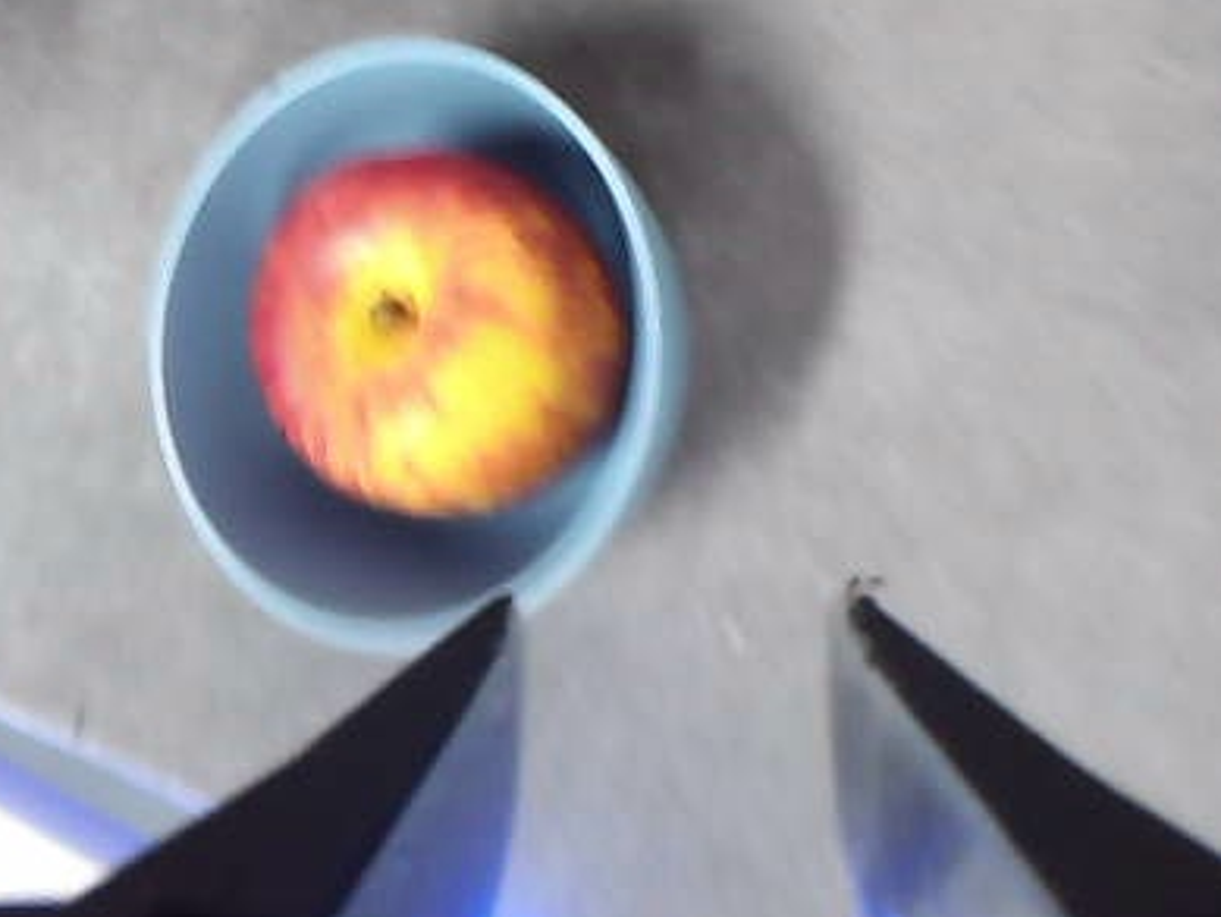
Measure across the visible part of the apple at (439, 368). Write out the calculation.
True size ~ 7.3 cm
Edge pixels: (439, 152), (439, 513)
Apparent size = 513 - 152 = 361 px
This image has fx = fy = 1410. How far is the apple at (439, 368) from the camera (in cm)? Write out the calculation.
Depth = focal length * true size / apparent size = 1410 * 7.3 / 361 = 28.5 cm
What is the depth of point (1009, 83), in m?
0.297
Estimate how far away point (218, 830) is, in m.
0.086
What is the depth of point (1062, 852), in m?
0.085
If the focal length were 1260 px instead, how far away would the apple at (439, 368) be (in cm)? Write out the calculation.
Depth = focal length * true size / apparent size = 1260 * 7.3 / 361 = 25.5 cm
